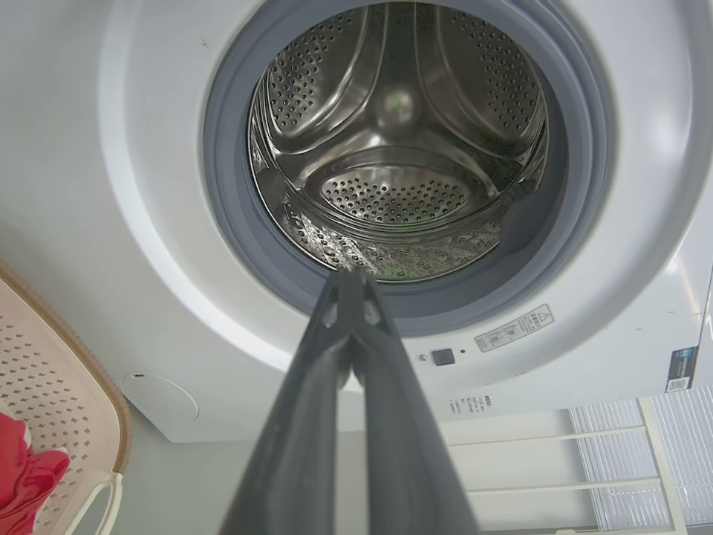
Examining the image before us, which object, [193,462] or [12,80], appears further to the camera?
[193,462]

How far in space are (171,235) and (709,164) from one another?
1.543 ft

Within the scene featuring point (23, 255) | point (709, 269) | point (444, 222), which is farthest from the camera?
point (444, 222)

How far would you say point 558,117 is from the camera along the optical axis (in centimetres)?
27.4

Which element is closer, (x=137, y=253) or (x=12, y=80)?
(x=12, y=80)

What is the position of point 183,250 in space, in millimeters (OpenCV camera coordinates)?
(-183, -17, 385)

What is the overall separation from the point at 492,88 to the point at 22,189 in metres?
0.636

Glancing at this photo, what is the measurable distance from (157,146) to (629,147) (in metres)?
0.395

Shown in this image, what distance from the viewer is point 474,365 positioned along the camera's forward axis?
1.387 feet

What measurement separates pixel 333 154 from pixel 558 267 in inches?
19.20

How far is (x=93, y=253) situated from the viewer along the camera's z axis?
14.92 inches

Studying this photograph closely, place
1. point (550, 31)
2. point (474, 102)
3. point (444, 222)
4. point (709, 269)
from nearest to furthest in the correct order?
point (550, 31), point (709, 269), point (474, 102), point (444, 222)

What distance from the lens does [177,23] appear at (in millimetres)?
267

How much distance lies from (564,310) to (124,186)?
443 mm

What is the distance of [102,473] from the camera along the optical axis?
374mm

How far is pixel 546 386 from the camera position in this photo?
0.404m

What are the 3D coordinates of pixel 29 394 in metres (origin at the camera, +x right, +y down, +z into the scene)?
(-0.355, 0.139, 0.389)

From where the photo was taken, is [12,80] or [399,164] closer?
[12,80]

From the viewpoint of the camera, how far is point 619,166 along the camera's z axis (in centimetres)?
28.3

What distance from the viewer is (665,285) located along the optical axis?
1.045 feet

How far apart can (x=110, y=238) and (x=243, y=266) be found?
133mm

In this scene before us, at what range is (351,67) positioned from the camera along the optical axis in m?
0.613

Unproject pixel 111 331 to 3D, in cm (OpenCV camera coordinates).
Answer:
(-30.0, 7.9, 44.6)
